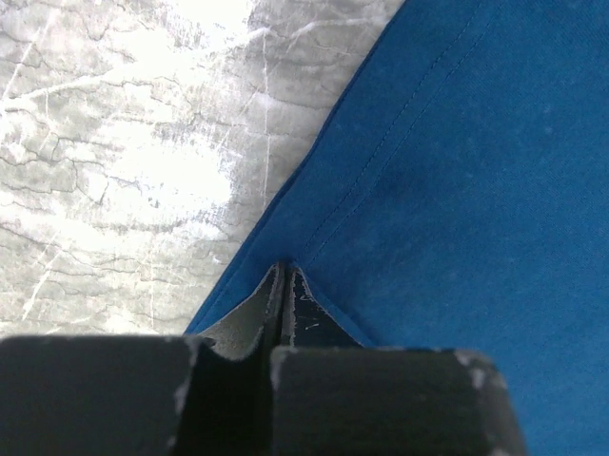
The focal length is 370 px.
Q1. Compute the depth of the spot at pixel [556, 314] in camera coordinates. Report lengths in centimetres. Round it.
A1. 17 cm

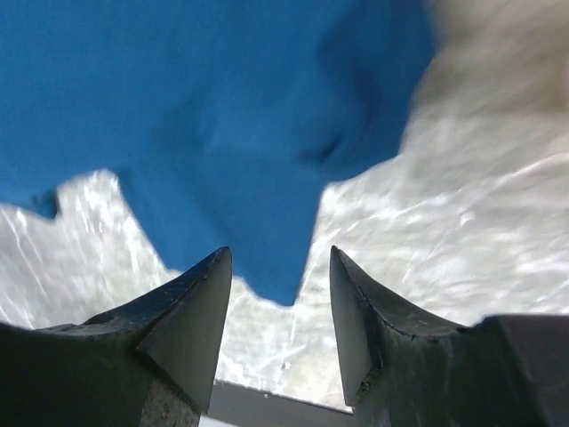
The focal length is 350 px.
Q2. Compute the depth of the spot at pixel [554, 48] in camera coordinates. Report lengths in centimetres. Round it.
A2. 15 cm

